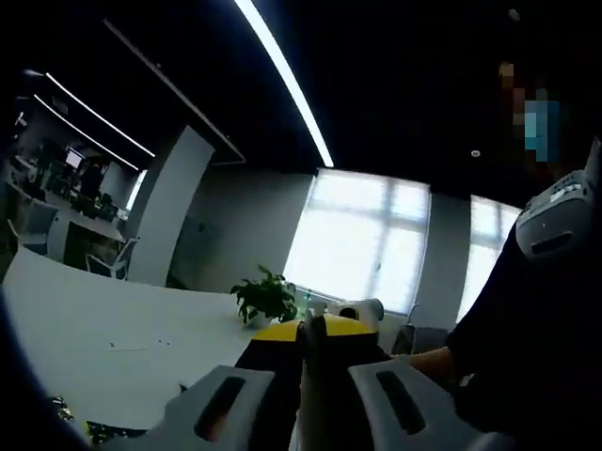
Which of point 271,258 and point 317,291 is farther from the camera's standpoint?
point 271,258

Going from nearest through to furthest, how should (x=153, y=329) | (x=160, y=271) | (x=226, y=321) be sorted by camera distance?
(x=153, y=329), (x=226, y=321), (x=160, y=271)

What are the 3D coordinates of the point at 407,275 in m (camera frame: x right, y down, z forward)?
(1.304, 0.636, 2.231)

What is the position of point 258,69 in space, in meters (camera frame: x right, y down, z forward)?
(-0.511, -1.715, 1.638)

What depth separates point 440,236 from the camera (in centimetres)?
219.4

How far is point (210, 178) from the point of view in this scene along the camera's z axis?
153.77 inches

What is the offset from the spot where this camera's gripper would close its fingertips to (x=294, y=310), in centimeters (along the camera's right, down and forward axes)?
(-5.8, 46.4, 100.4)

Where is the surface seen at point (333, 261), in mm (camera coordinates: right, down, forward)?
(380, 480, 2606)

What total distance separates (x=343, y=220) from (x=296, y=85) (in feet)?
6.070

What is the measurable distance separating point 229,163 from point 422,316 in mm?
4206

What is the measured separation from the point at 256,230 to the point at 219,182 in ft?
5.007

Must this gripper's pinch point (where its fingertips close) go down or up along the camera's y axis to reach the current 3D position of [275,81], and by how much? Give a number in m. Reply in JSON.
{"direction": "up", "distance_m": 1.663}

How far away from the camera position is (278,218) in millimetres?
3035

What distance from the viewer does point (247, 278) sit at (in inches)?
112.42

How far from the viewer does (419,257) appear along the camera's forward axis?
2.240 m

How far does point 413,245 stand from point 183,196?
135.32 inches

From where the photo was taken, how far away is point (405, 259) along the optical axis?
2298 millimetres

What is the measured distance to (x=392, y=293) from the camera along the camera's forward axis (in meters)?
2.226

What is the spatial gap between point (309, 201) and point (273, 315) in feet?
7.197

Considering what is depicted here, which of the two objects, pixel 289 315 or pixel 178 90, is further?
pixel 178 90

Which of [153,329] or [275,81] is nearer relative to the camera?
[153,329]

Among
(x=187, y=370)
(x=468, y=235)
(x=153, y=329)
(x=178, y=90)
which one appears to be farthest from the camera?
(x=468, y=235)

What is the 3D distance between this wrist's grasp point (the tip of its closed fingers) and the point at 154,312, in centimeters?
91.9

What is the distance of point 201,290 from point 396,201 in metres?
3.450

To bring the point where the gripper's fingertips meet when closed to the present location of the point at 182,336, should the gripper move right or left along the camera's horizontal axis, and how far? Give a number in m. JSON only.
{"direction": "left", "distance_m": 0.482}

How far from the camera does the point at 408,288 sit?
217.5cm

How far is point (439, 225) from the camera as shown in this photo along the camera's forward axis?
223.9 cm
